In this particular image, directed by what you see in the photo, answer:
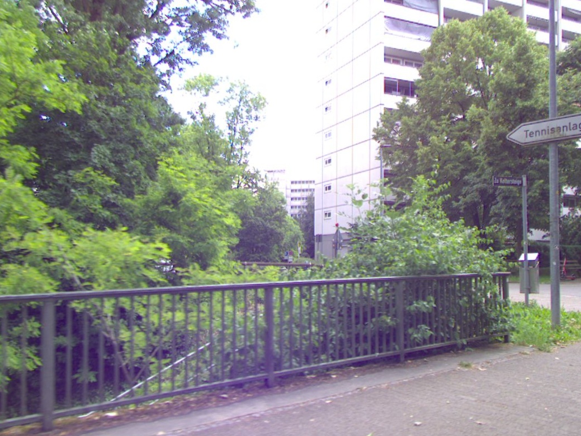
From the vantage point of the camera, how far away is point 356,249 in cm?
833

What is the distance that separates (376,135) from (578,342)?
113 ft

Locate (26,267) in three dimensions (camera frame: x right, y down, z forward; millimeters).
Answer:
(-2730, 492, 5584)

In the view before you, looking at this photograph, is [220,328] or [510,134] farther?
[220,328]

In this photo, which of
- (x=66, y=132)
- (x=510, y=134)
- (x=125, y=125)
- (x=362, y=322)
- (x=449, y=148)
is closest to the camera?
(x=362, y=322)

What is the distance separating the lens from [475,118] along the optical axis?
37372 mm

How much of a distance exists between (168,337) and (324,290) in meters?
7.52

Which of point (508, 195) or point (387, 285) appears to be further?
point (508, 195)

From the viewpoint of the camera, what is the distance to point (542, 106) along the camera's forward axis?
97.2ft

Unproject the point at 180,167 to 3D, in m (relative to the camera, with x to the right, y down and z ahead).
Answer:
(-2.95, -1.31, 14.84)

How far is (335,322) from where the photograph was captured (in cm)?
691

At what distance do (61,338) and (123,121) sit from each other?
6.92 m

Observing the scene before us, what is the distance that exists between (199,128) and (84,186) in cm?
2861

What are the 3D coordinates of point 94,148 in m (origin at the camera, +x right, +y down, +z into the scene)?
(-4.97, -1.69, 13.89)

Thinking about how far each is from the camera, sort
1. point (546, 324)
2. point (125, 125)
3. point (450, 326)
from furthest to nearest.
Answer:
point (125, 125), point (546, 324), point (450, 326)

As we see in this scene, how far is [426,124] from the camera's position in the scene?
38.5 meters

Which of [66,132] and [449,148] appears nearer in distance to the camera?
[66,132]

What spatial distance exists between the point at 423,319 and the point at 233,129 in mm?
36673

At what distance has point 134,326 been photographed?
40.3ft

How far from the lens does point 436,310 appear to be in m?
7.09

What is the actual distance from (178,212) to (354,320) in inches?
291

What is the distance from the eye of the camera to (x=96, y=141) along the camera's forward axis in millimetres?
14563

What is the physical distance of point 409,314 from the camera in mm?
7090
